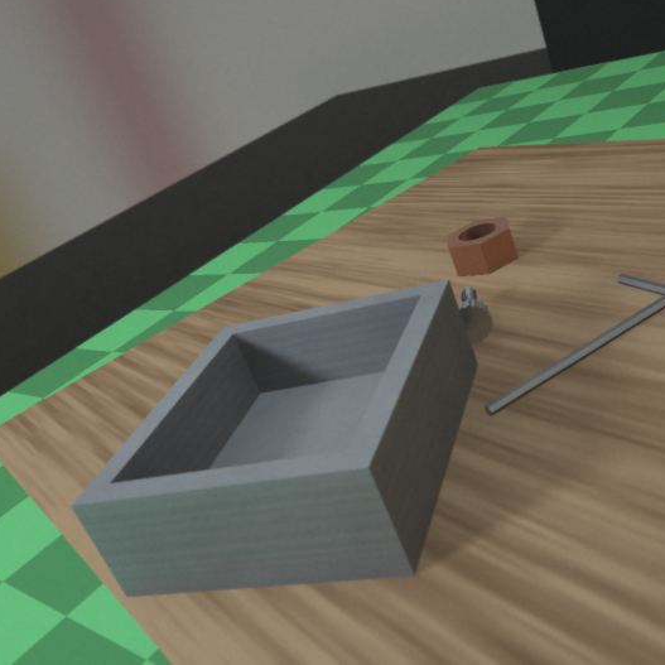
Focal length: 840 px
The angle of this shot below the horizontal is 22 deg.
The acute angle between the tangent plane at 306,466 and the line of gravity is 90 deg.
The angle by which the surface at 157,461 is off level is 90 deg.
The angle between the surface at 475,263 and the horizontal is 90 deg.
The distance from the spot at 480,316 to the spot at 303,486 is 4.4 in.
